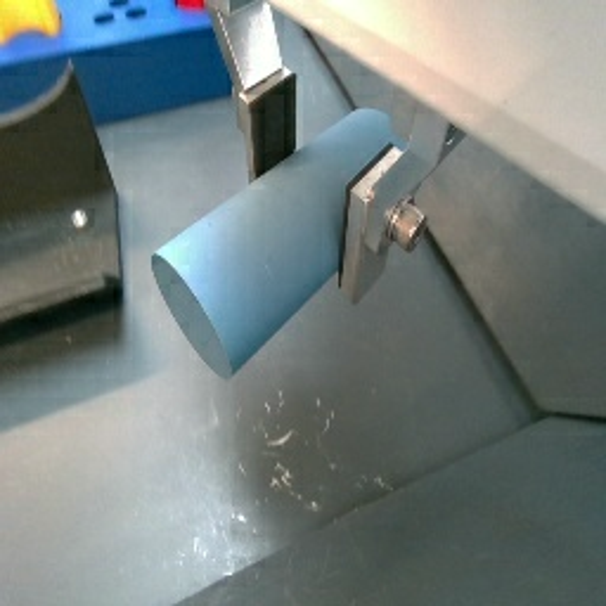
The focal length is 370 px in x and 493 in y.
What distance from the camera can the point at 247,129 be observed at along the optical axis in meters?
0.14

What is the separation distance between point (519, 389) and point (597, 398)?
0.120 feet

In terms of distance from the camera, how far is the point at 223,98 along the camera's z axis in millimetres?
345

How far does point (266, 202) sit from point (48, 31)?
0.29m

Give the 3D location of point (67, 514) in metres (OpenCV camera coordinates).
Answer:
(-0.108, 0.075, 0.173)

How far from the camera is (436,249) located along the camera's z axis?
0.26 meters

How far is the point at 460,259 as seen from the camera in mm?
234

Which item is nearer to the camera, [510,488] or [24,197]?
[510,488]

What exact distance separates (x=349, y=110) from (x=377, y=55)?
27.8 centimetres

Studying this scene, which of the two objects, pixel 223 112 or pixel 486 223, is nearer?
pixel 486 223

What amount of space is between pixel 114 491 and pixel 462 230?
0.23 meters

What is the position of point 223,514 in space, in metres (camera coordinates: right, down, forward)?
(-0.034, 0.075, 0.174)

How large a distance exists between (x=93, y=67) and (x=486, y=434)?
13.54 inches

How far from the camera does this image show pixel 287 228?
0.399 feet

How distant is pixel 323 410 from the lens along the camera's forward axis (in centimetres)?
19.9

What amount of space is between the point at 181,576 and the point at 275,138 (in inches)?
5.77

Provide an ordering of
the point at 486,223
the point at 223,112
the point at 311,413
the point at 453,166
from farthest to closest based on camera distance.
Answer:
the point at 223,112
the point at 453,166
the point at 486,223
the point at 311,413

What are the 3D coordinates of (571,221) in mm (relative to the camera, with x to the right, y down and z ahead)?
(145, -32, 192)

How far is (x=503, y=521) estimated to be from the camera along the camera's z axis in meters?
0.14

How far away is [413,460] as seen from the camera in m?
0.19

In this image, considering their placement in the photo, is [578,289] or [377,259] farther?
[578,289]

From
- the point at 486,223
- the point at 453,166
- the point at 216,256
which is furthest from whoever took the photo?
the point at 453,166

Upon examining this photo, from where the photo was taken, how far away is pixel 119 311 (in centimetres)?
22.9
